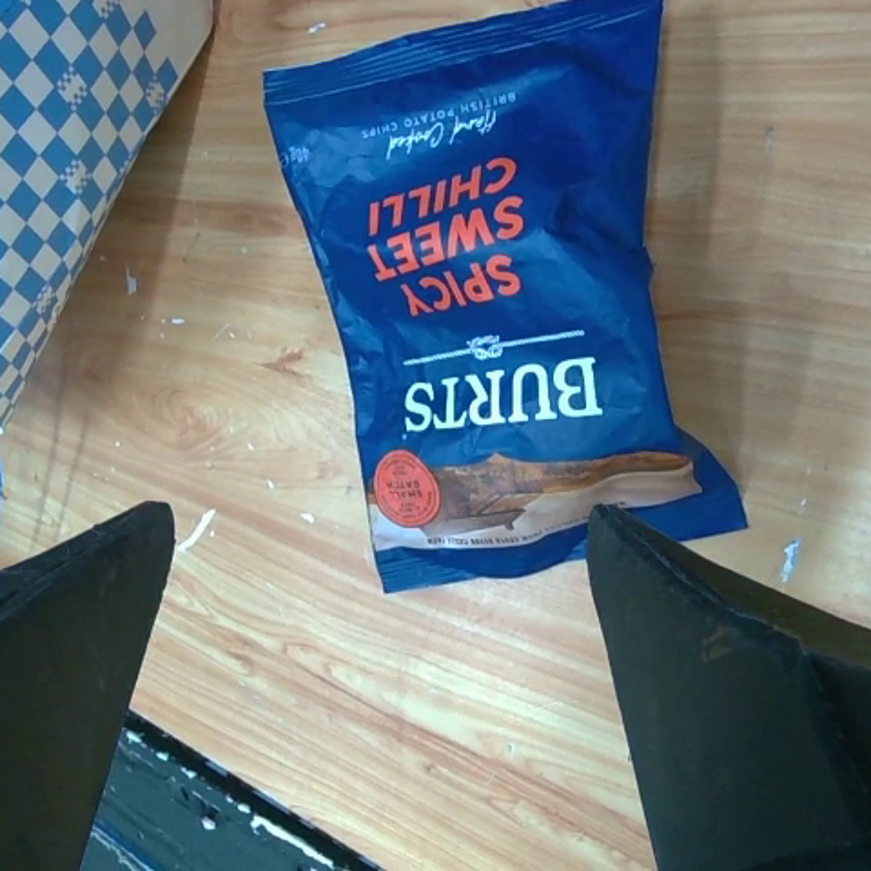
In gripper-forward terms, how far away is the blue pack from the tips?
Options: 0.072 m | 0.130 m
0.130 m

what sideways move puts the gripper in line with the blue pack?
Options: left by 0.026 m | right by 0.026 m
right by 0.026 m

